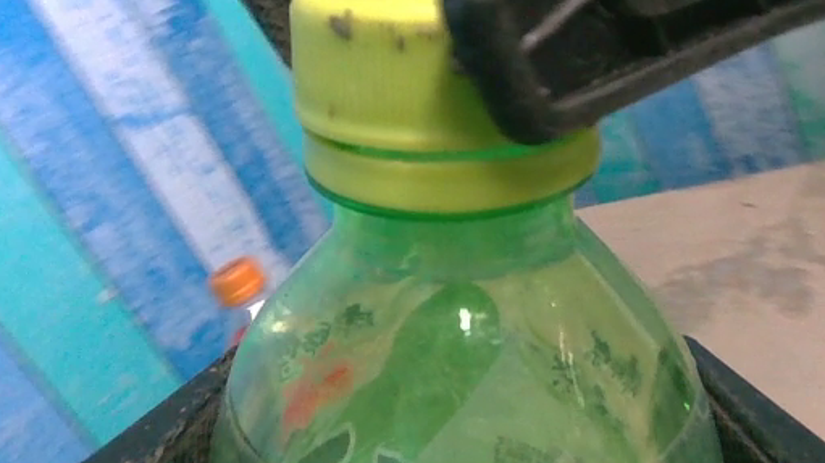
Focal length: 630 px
(1) Locate a tall green bottle and estimate the distance from the camera (cm).
Solution: (457, 410), 6.4cm
(2) Would a 1cm slot accommodate the orange cap at (236, 281) widthwise? True or false?
Solution: False
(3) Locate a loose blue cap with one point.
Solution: Not found
(4) Point to a yellow-green cap, then give the depth in cm.
Solution: (376, 112), 5.8cm
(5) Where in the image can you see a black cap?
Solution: No black cap in view
